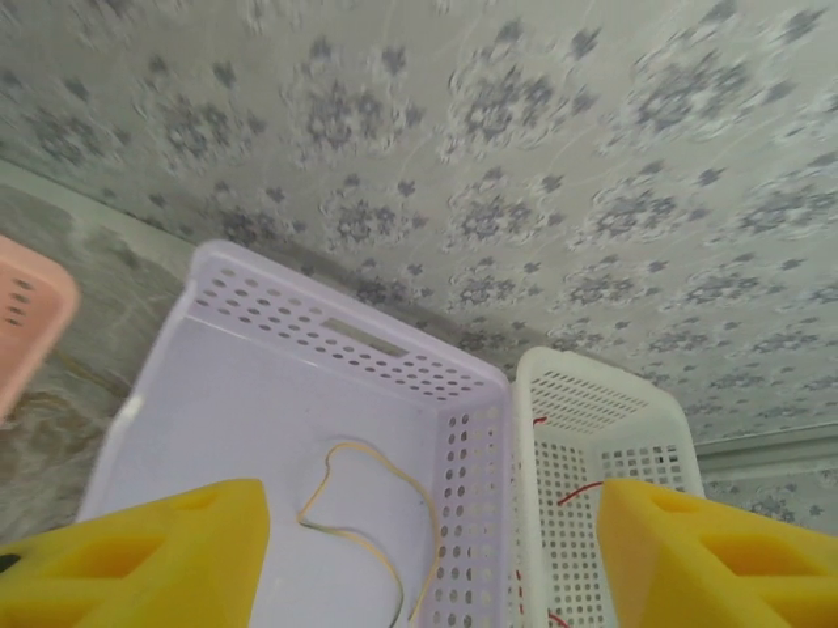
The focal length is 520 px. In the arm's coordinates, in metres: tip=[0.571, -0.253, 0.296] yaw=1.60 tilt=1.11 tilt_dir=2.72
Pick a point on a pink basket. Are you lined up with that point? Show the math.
Pink basket: pixel (39, 295)
Going straight down, the gripper lands at: (107, 560)
Offset right in the picture: about -0.071 m
Offset up in the picture: about 0.106 m
Picture right, in the arm's axes = (cos(yaw), sin(yaw)) = (cos(1.60), sin(1.60)) = (-0.029, 1.000)
Picture up, in the arm's axes = (-sin(yaw), cos(yaw)) = (-1.000, -0.029)
Move = offset right * picture right + offset up * picture up = -0.071 * (-0.029, 1.000) + 0.106 * (-1.000, -0.029) = (-0.104, -0.074) m
Goal = tip + move = (0.571, -0.253) + (-0.104, -0.074) = (0.467, -0.327) m
Distance to move = sqrt((-0.104)^2 + (-0.074)^2) = 0.128 m
Lined up (within 0.02 m)? 0.128 >= 0.02, so no
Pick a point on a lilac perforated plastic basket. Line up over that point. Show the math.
Lilac perforated plastic basket: pixel (269, 369)
Going straight down, the gripper lands at: (107, 560)
Offset right in the picture: about 0.071 m
Offset up in the picture: about 0.127 m
Picture right, in the arm's axes = (cos(yaw), sin(yaw)) = (cos(1.60), sin(1.60)) = (-0.029, 1.000)
Picture up, in the arm's axes = (-sin(yaw), cos(yaw)) = (-1.000, -0.029)
Move = offset right * picture right + offset up * picture up = 0.071 * (-0.029, 1.000) + 0.127 * (-1.000, -0.029) = (-0.129, 0.067) m
Goal = tip + move = (0.571, -0.253) + (-0.129, 0.067) = (0.442, -0.186) m
Distance to move = sqrt((-0.129)^2 + 0.067^2) = 0.145 m
Lined up before moving (within 0.02 m)? 0.145 >= 0.02, so no
